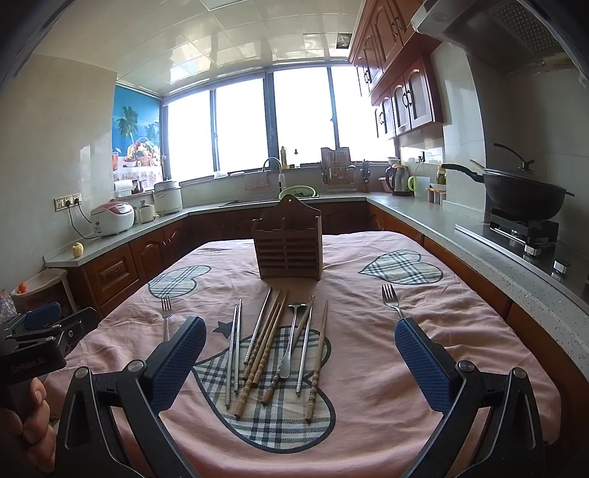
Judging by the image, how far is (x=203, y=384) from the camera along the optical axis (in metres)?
0.220

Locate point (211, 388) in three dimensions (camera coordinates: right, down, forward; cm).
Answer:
(-10.1, 15.8, 21.5)

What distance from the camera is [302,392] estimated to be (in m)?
0.210

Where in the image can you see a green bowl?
(296, 191)

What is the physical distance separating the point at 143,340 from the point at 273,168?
6.431 feet

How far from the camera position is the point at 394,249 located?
0.579 meters

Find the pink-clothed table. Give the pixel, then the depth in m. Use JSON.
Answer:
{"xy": [380, 380], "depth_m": 0.210}

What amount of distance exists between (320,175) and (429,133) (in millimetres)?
1037

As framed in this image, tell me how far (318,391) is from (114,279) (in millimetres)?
1163

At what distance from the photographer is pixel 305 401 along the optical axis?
0.197 m

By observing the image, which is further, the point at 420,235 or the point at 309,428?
the point at 420,235

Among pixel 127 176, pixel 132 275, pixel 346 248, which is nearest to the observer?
pixel 346 248

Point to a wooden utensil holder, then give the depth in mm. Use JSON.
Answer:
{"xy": [288, 241], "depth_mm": 459}

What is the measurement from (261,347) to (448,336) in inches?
9.96

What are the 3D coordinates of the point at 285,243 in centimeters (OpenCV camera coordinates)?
(-2.7, -1.6, 46.0)

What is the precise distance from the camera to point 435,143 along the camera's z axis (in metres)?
1.258

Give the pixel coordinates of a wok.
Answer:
(523, 197)

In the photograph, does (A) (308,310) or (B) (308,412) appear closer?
(B) (308,412)

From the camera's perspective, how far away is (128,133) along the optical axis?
1.443 meters

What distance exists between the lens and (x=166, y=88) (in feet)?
5.561

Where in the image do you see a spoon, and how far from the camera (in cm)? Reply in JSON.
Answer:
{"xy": [285, 368], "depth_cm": 24.1}

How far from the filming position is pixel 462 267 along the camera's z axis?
1.404ft
